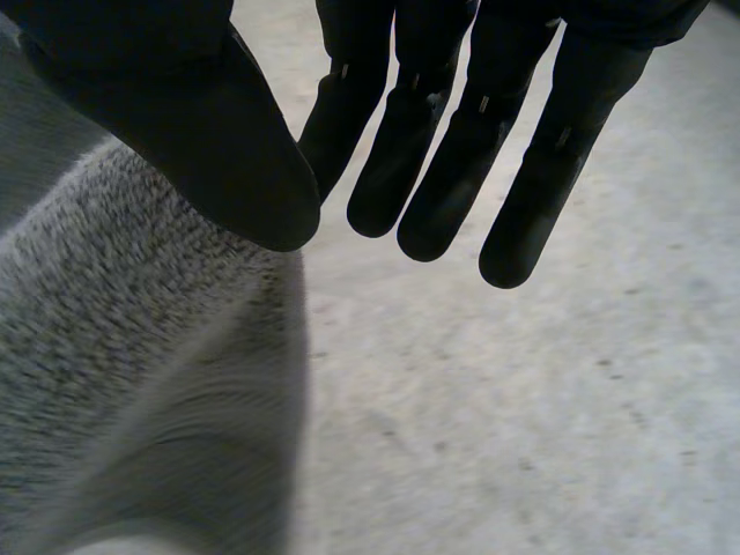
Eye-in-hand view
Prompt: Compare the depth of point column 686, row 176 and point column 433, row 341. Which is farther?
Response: Point column 686, row 176.

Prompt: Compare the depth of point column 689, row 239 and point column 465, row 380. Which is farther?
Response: Point column 689, row 239.

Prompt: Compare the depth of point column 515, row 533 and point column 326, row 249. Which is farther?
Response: Point column 326, row 249.

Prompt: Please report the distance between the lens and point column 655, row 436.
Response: Approx. 58.9 cm.

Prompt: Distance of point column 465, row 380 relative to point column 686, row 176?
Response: Approx. 57.7 cm.

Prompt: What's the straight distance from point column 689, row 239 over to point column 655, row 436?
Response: Approx. 34.2 cm.

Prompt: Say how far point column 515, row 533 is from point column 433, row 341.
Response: Approx. 24.1 cm.

